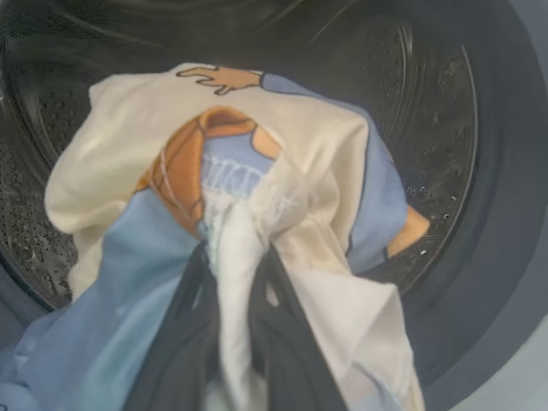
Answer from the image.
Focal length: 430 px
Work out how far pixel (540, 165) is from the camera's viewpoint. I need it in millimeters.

190 millimeters

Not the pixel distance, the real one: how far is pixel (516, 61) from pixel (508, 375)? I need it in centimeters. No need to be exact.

18 centimeters

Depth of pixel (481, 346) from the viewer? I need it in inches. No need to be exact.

9 inches

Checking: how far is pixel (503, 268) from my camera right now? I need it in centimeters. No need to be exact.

22 centimeters

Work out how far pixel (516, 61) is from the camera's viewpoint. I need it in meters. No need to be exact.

0.17 meters

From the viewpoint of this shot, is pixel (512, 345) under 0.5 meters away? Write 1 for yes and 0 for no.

1

